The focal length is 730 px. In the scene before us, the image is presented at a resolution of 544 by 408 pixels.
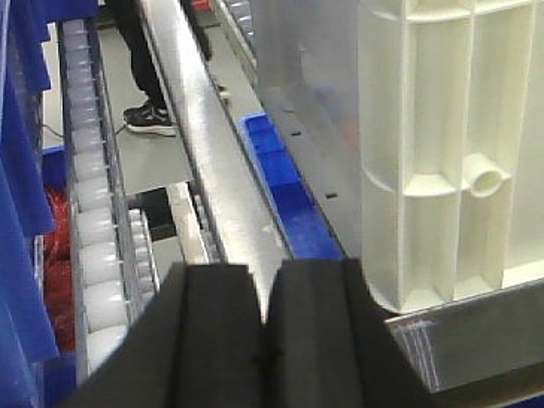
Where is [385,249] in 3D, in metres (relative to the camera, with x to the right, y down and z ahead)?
(0.055, 0.022, 0.361)

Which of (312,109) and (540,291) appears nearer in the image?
(540,291)

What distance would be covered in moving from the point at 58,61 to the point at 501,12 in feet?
1.642

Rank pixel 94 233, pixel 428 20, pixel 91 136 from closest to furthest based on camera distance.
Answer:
pixel 428 20
pixel 94 233
pixel 91 136

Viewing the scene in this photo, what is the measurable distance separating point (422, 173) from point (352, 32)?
0.072 m

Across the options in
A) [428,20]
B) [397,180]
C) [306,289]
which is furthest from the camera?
[397,180]

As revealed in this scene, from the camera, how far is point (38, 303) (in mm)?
310

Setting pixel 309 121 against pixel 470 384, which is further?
pixel 309 121

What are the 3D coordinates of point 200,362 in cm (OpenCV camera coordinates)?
(-0.9, 1.9, 9.2)

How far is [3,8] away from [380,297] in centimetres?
24.0

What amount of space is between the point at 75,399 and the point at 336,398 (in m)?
0.029

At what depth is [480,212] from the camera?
0.343 m

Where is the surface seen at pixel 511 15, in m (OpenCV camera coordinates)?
(0.096, -0.075, 0.290)

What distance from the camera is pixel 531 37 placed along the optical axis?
295 mm

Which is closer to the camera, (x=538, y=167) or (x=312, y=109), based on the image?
(x=538, y=167)

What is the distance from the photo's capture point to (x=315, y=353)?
92mm

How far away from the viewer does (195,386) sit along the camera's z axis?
8.9 cm

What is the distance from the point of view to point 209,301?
104 millimetres

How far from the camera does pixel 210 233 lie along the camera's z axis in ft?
1.442

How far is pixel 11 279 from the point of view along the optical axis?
0.967 ft

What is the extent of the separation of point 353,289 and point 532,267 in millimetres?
306

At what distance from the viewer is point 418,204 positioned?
336 mm

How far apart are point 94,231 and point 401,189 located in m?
0.200
